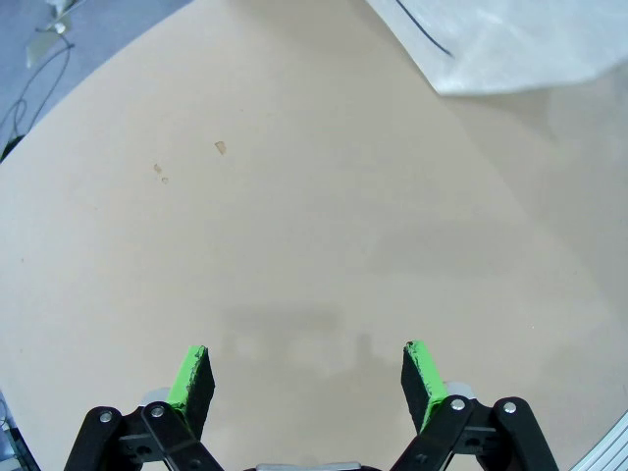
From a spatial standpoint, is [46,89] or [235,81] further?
[46,89]

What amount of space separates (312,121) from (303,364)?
20.5 cm

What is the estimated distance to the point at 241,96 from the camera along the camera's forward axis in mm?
301

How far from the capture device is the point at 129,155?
0.302 meters

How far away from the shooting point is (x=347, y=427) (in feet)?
0.864

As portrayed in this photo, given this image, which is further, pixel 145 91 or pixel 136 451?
pixel 145 91

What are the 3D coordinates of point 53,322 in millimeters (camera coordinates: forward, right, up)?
(289, -276, -70)

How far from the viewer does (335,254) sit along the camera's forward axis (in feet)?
0.917

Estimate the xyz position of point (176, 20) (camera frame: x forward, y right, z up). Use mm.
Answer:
(320, -166, 268)

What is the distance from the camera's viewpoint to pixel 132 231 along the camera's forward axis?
29.3cm

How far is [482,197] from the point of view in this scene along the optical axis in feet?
0.911

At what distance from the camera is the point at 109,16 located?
121.3 cm

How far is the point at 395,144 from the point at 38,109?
1.755 m

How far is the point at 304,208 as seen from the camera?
0.285 meters

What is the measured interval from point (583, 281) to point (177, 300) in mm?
364

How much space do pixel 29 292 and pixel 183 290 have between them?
20.4cm

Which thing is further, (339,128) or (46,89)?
(46,89)
